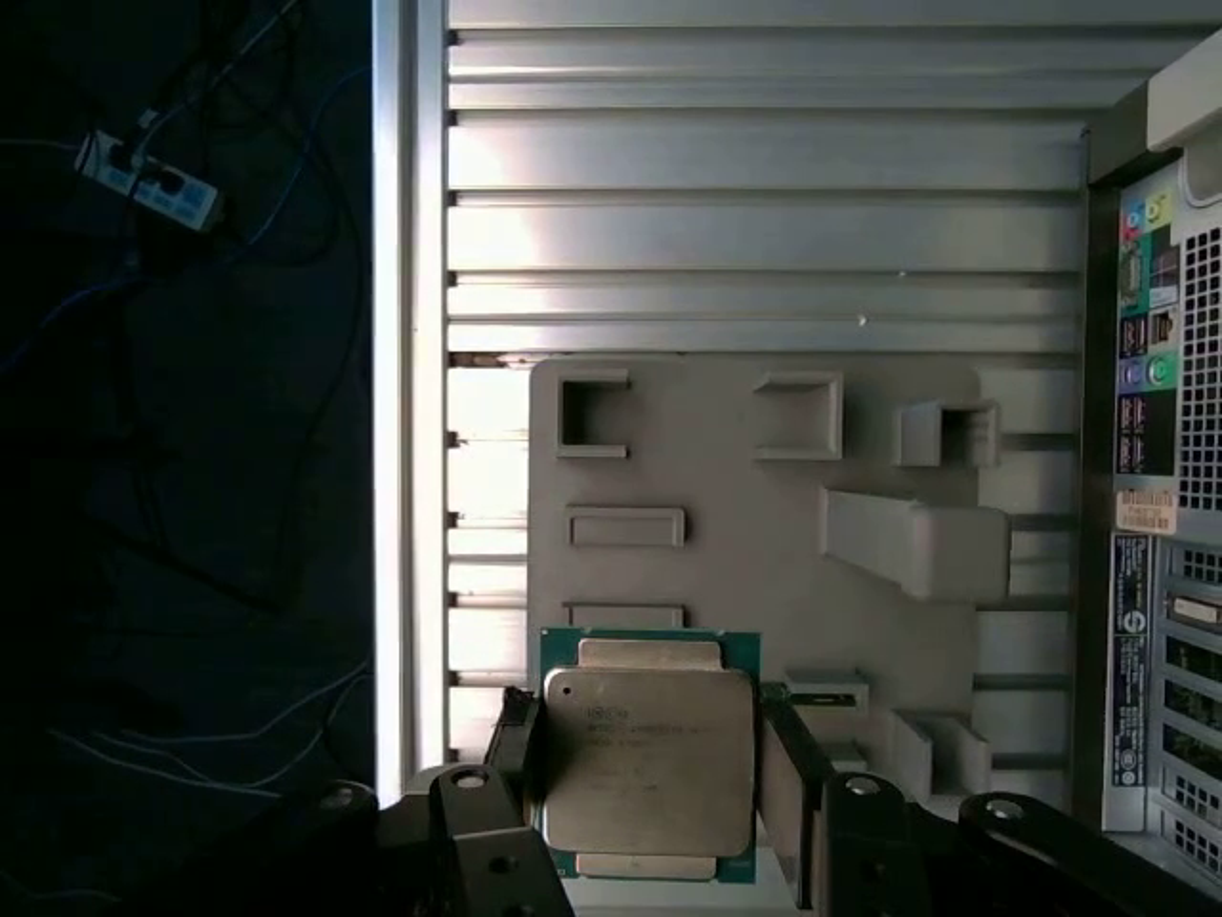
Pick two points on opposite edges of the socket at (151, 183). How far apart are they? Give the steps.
True size ~ 24.9 cm
Opposite edges: (83, 149), (218, 216)
Size in pixels = sqrt((218 - 83)**2 + (216 - 149)**2) = 151 px
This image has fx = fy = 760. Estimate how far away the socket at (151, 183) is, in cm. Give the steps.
Distance from the camera = focal length * true size / size in pixels = 760 * 24.9 / 151 = 125.3 cm
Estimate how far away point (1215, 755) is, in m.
0.314
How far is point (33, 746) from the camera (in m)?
1.260
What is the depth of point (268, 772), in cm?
124.5
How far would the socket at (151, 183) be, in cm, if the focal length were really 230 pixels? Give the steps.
Distance from the camera = focal length * true size / size in pixels = 230 * 24.9 / 151 = 37.9 cm
